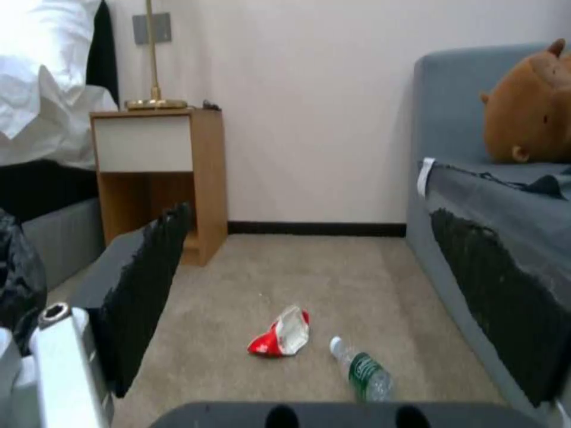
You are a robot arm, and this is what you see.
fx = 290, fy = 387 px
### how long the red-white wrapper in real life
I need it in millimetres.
143 mm

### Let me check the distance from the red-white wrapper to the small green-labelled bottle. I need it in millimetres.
213 mm

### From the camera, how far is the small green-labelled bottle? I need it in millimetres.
564 mm

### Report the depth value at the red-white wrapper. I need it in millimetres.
694 mm

